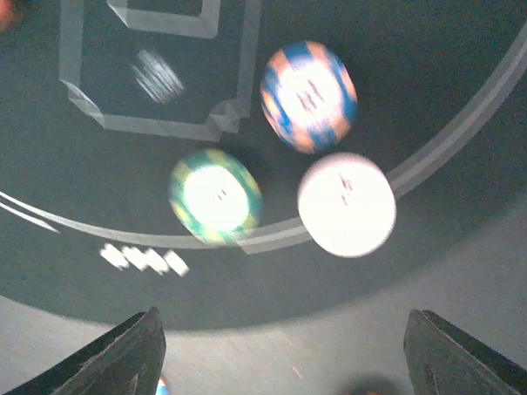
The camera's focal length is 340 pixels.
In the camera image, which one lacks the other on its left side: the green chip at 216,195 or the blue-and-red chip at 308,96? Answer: the green chip
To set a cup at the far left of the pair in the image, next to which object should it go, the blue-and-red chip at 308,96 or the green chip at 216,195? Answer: the green chip
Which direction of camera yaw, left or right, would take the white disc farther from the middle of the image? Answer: left
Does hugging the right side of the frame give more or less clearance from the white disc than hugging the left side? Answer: less
